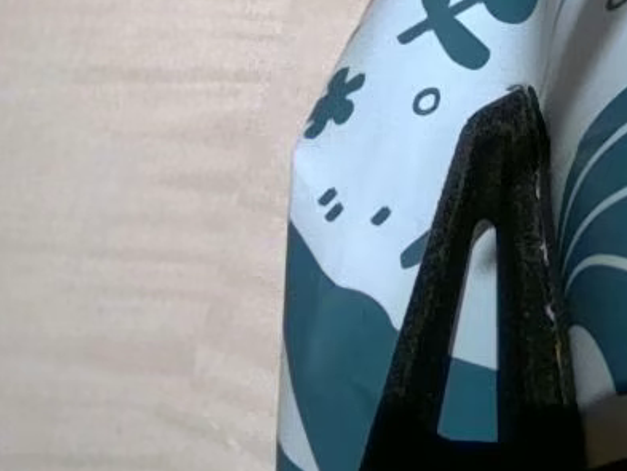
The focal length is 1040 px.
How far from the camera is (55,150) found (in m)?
0.254

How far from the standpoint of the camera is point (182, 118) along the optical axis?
0.254 meters

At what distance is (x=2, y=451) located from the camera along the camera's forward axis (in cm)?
23.1

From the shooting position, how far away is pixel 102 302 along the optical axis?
240 mm

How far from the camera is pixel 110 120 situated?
0.256 m

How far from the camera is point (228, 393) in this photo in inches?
9.08

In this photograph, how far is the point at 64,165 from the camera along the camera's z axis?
0.829ft

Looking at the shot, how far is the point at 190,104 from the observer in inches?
10.04
